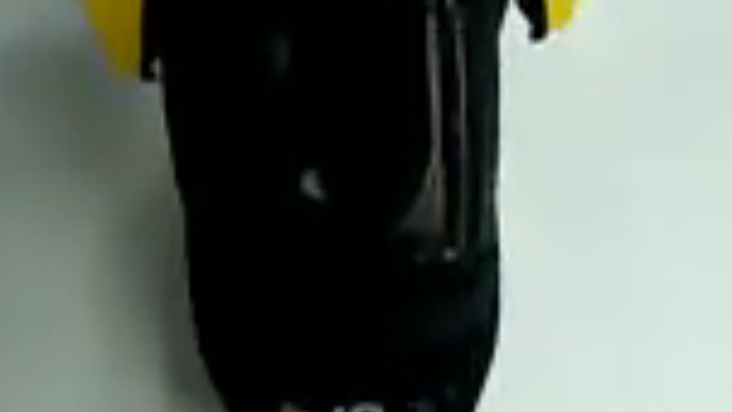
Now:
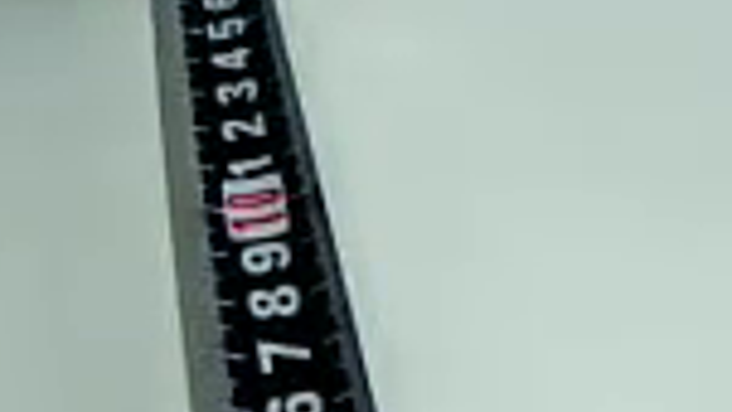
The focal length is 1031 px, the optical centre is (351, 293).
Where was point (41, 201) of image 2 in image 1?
out of view
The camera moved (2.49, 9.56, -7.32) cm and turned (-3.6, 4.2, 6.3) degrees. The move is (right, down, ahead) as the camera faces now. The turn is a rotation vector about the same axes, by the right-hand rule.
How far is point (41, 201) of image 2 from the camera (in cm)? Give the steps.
Same point in image 1: out of view, so can't triangulate
Depth ≈ 19.1 cm
